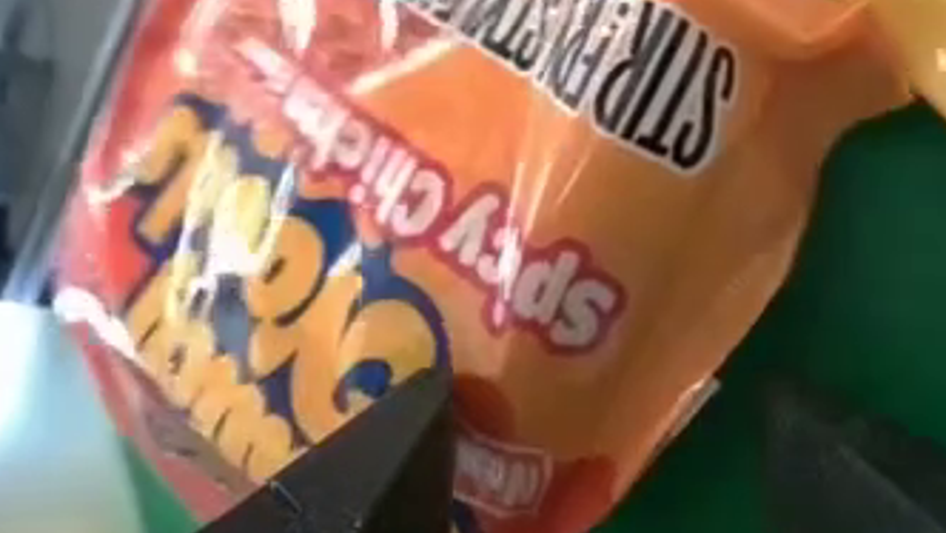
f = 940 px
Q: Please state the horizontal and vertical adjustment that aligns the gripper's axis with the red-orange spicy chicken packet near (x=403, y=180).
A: 2.8 centimetres to the left / 2.5 centimetres up
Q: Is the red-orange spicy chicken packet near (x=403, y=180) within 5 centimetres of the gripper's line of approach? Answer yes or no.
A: yes
